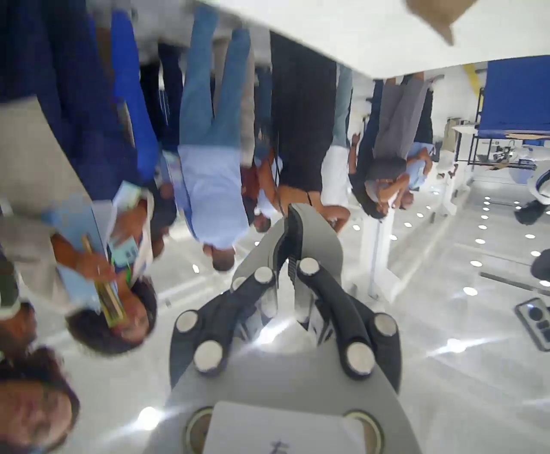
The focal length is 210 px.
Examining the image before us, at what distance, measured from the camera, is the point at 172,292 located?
14.296 feet

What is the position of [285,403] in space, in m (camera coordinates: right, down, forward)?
(-0.001, 0.048, 0.049)

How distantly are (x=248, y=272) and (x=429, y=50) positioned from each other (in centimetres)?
66.7

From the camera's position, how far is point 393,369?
5.9cm

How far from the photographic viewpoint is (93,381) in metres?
2.71

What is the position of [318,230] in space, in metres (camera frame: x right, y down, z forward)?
(0.017, 0.009, 0.106)

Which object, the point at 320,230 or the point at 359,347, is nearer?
the point at 359,347

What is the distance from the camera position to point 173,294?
4.33m

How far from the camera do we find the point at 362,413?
4.7 centimetres

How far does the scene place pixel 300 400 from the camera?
4.9 centimetres

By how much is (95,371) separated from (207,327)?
4.79 m

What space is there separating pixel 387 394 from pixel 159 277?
5.24m

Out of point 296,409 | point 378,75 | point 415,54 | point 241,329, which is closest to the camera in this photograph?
point 296,409

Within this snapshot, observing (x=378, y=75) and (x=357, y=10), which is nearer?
(x=357, y=10)

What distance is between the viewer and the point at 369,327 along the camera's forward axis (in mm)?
68

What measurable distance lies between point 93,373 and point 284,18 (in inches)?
191.60

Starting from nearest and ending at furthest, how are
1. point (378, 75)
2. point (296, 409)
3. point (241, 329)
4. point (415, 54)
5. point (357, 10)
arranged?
point (296, 409), point (241, 329), point (357, 10), point (415, 54), point (378, 75)

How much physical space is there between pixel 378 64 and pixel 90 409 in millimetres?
4951

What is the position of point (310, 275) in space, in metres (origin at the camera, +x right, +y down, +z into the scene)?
(0.010, 0.026, 0.086)

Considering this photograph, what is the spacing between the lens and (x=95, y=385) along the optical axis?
2.68 metres

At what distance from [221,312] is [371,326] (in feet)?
0.17

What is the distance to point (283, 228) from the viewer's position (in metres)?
0.12

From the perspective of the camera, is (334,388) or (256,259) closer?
(334,388)
